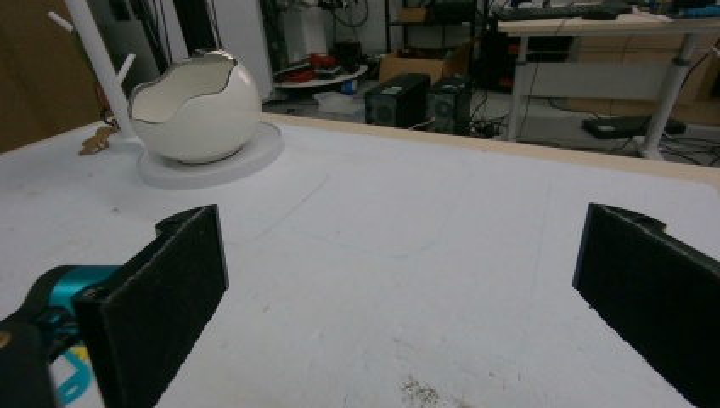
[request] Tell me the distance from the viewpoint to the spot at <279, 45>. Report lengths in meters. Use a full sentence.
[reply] Looking through the camera, the spot at <279, 45> is about 3.014 meters away.
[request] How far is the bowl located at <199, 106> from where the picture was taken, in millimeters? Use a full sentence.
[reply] The bowl located at <199, 106> lies at roughly 345 millimeters from the camera.
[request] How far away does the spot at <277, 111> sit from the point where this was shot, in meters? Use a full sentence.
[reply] The range from the camera to the spot at <277, 111> is 2.652 meters.
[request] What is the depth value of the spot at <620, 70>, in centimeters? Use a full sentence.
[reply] The spot at <620, 70> lies at roughly 151.6 centimeters from the camera.
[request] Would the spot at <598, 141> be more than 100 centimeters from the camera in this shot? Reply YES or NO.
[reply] YES
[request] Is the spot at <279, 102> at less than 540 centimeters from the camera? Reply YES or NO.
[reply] YES
